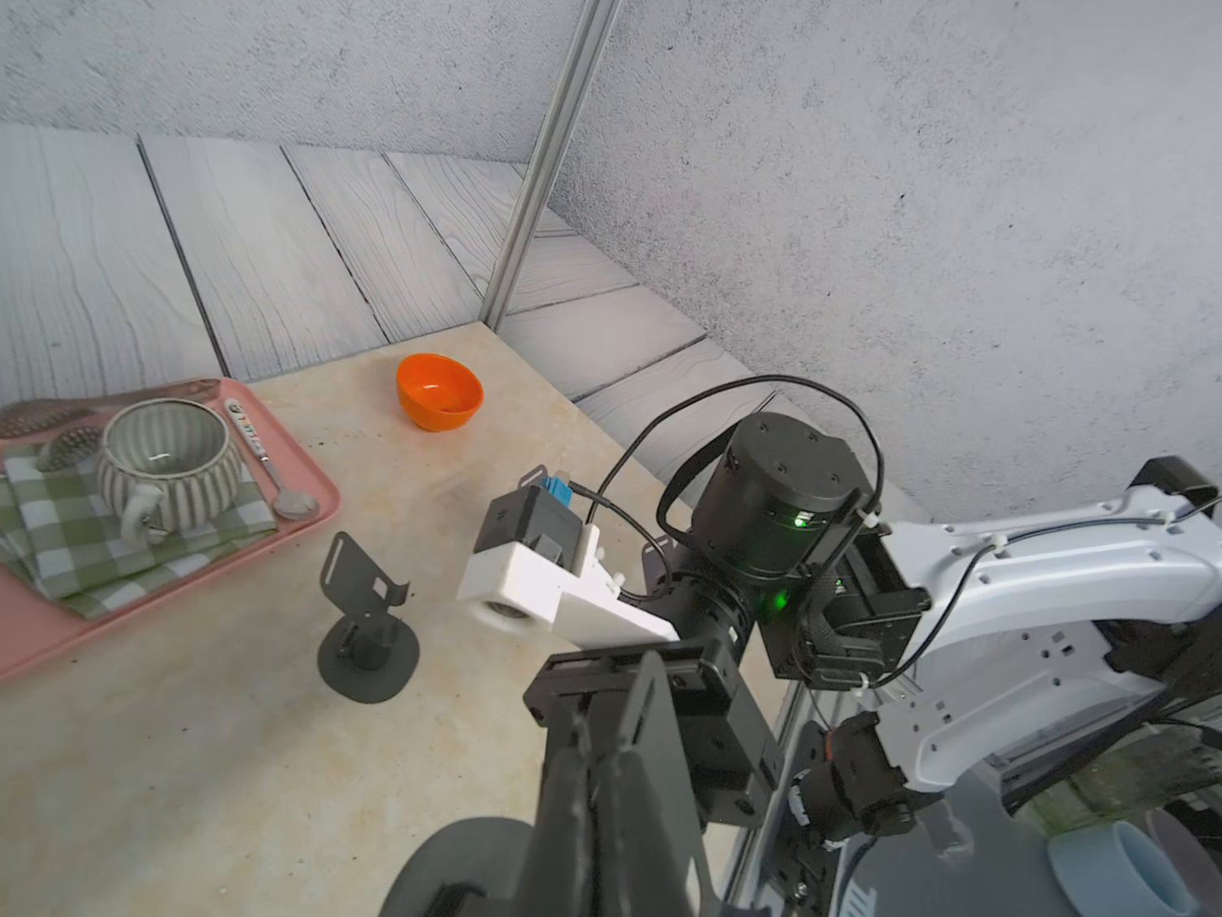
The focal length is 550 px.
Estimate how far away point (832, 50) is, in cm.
61.0
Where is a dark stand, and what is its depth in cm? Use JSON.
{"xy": [366, 657], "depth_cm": 49.2}
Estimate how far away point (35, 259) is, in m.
0.444
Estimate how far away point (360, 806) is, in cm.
42.3
